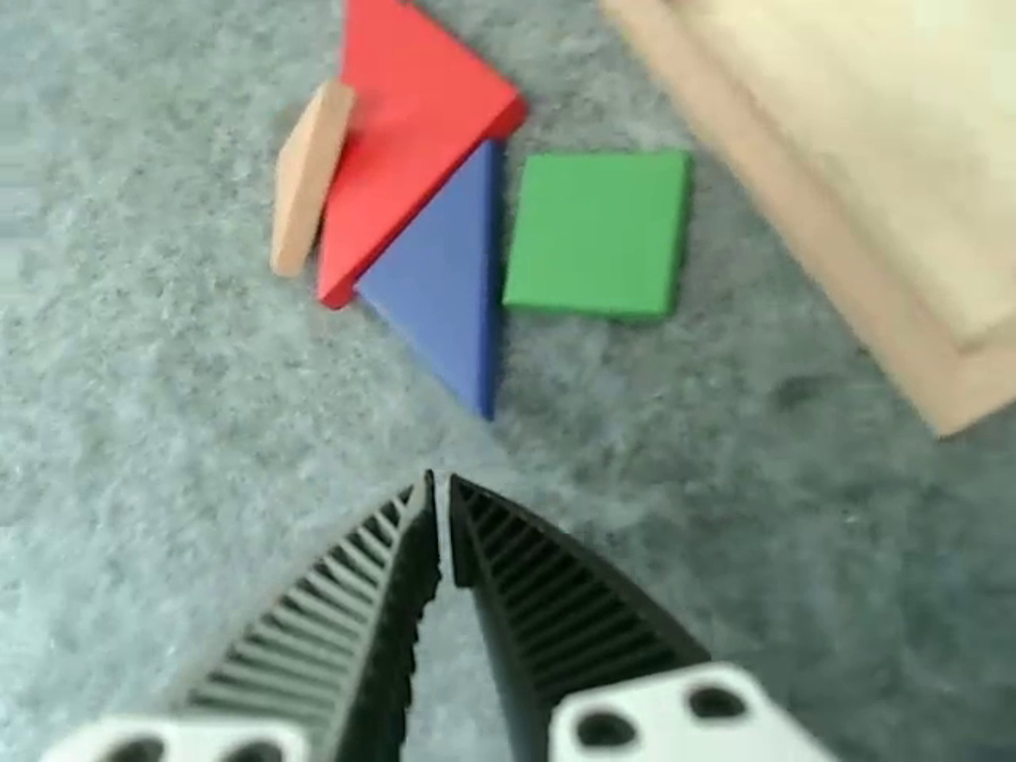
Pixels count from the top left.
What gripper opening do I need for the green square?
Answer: Probably around 4 centimetres.
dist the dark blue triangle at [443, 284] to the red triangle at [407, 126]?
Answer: My estimate is 4 centimetres.
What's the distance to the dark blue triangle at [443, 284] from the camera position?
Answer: Close to 16 centimetres.
